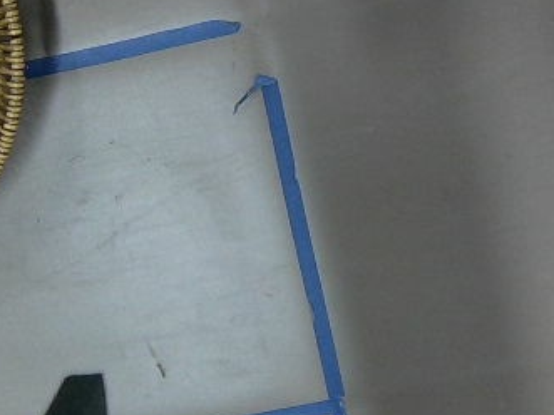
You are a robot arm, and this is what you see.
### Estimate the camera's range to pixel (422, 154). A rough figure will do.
The camera's distance to pixel (422, 154) comes out to 44 cm.

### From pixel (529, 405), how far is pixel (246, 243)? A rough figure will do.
Straight-line distance, pixel (529, 405) to pixel (246, 243): 20 cm.

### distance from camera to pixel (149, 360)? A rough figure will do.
The camera's distance to pixel (149, 360) comes out to 48 cm.

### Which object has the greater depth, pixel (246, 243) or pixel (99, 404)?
Looking at pixel (246, 243) and pixel (99, 404), the one further back is pixel (246, 243).

